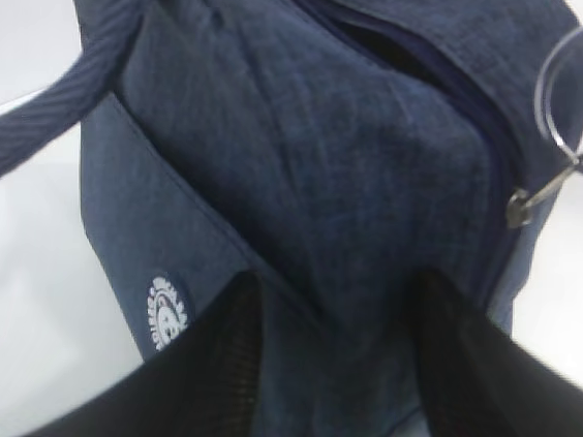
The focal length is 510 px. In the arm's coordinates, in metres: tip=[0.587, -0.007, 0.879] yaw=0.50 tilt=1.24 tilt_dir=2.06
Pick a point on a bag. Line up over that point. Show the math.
Bag: pixel (303, 112)
Going straight down, the gripper lands at: (339, 322)
Offset right in the picture: about -0.009 m
Offset up in the picture: about 0.021 m
Picture right, in the arm's axes = (cos(yaw), sin(yaw)) = (cos(0.50), sin(0.50)) = (0.878, 0.479)
Picture up, in the arm's axes = (-sin(yaw), cos(yaw)) = (-0.479, 0.878)
Move = offset right * picture right + offset up * picture up = -0.009 * (0.878, 0.479) + 0.021 * (-0.479, 0.878) = (-0.018, 0.014) m
New position = tip + move = (0.587, -0.007) + (-0.018, 0.014) = (0.569, 0.007) m
Distance to move = sqrt((-0.018)^2 + 0.014^2) = 0.023 m
Lined up before moving (within 0.02 m)? 0.023 >= 0.02, so no
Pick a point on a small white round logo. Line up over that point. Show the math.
Small white round logo: pixel (167, 317)
Going straight down, the gripper lands at: (339, 322)
Offset right in the picture: about -0.058 m
Offset up in the picture: about 0.034 m
Picture right, in the arm's axes = (cos(yaw), sin(yaw)) = (cos(0.50), sin(0.50)) = (0.878, 0.479)
Picture up, in the arm's axes = (-sin(yaw), cos(yaw)) = (-0.479, 0.878)
Move = offset right * picture right + offset up * picture up = -0.058 * (0.878, 0.479) + 0.034 * (-0.479, 0.878) = (-0.067, 0.002) m
New position = tip + move = (0.587, -0.007) + (-0.067, 0.002) = (0.520, -0.005) m
Distance to move = sqrt((-0.067)^2 + 0.002^2) = 0.067 m
Lined up before moving (within 0.02 m)? 0.067 >= 0.02, so no
